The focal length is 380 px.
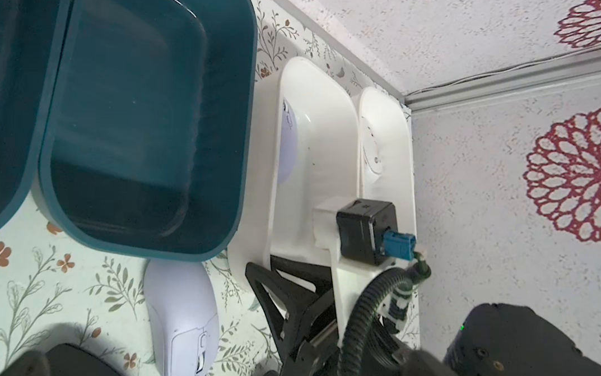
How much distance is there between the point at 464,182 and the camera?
823mm

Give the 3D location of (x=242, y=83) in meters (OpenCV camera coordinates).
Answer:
(-0.057, -0.094, 0.348)

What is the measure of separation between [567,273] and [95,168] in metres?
0.755

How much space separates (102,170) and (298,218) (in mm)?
247

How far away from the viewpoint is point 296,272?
337 mm

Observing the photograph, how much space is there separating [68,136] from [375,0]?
47.8cm

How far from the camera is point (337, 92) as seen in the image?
0.473 m

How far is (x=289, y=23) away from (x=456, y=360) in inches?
16.82

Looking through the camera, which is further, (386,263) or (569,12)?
(569,12)

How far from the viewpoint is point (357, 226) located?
0.243m

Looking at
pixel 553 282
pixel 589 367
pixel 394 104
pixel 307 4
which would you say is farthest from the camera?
pixel 553 282

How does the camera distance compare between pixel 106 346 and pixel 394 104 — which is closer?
pixel 106 346

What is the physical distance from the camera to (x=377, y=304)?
0.232 meters

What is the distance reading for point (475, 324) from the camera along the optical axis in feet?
0.768

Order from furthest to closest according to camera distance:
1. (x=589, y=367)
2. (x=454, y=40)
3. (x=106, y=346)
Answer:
(x=454, y=40), (x=106, y=346), (x=589, y=367)

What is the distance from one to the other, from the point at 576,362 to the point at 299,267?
17.9cm

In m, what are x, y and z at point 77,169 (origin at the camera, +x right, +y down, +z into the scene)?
(-0.173, -0.013, 0.263)

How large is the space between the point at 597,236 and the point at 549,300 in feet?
0.399

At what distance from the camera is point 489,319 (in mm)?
238

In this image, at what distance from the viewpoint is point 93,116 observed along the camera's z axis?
0.904 feet

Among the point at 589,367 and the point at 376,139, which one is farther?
the point at 376,139

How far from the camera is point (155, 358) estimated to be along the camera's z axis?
305 millimetres

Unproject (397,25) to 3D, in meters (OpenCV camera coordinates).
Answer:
(0.151, -0.248, 0.627)
